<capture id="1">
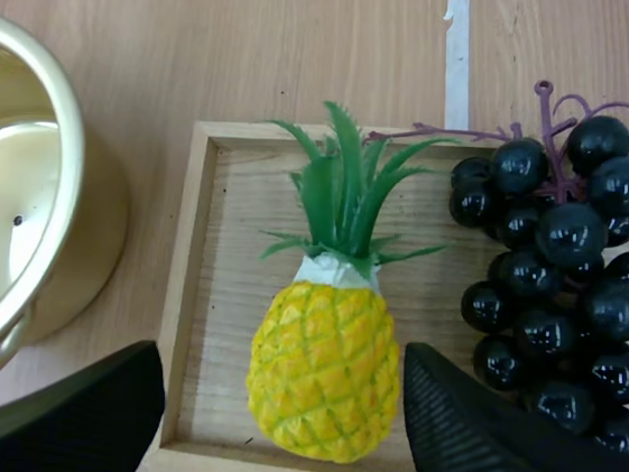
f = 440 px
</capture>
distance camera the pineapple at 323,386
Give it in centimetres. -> around 14 cm
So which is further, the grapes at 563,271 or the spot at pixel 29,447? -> the grapes at 563,271
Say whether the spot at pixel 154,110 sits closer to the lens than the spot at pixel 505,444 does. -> no
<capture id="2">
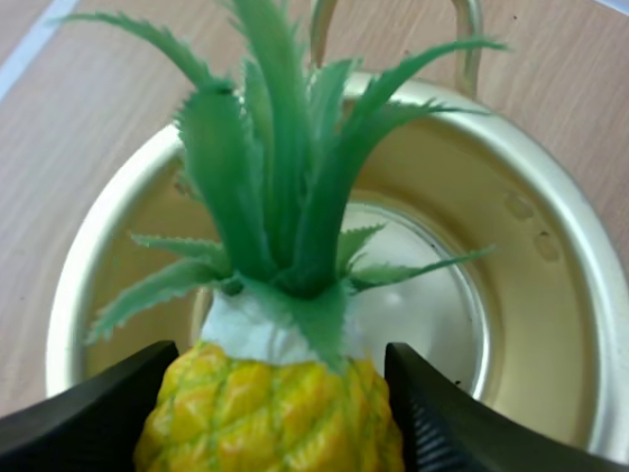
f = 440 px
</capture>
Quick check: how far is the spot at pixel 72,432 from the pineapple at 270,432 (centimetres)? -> around 3 cm
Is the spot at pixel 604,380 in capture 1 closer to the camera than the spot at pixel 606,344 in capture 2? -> no
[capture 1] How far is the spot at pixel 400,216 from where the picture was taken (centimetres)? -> around 21 cm
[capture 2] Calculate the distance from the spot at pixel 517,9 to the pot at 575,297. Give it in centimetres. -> around 16 cm
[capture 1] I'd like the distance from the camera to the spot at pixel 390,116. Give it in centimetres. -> around 23 cm
